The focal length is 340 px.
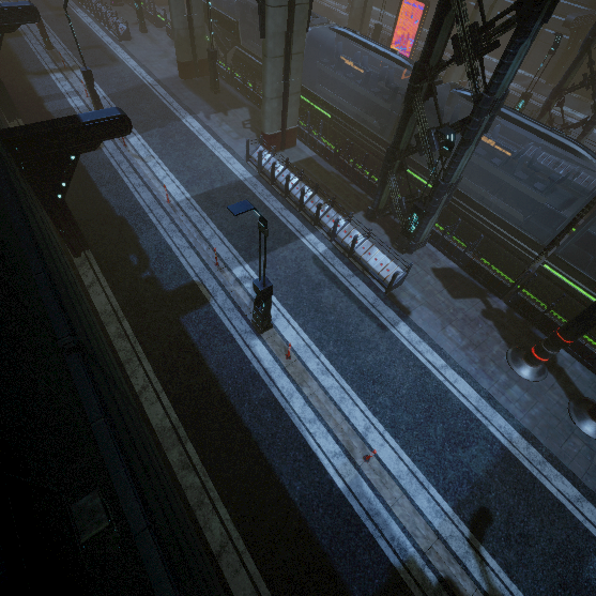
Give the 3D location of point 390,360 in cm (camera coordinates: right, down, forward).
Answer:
(324, 220, 1222)

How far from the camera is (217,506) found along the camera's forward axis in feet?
29.7

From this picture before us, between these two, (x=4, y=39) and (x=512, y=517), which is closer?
(x=512, y=517)

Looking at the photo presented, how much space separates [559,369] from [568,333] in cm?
271

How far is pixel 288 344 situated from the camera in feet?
40.1

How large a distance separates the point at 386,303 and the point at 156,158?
1412cm

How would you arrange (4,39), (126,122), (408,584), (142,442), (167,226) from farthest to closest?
(4,39) → (167,226) → (126,122) → (408,584) → (142,442)

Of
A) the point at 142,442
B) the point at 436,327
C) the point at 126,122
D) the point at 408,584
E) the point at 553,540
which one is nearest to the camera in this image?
the point at 142,442

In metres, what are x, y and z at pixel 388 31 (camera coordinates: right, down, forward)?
(9.15, -26.99, 34.74)

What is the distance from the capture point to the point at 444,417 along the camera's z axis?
11.2 m

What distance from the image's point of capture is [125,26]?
27.1m

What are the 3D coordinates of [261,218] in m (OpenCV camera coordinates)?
(-0.92, -1.98, 8.54)

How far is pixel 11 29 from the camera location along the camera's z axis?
16563 millimetres

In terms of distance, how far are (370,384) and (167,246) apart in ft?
32.4

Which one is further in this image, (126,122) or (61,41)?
(61,41)

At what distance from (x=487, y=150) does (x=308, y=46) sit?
11614 millimetres

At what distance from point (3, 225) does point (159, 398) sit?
677 centimetres

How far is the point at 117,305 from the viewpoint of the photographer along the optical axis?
40.8ft

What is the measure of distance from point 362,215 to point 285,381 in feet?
31.1

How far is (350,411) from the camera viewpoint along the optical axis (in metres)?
11.0

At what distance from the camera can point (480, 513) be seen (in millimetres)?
9634

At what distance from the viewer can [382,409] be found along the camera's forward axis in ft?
36.5

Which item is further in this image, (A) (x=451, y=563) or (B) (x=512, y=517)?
(B) (x=512, y=517)
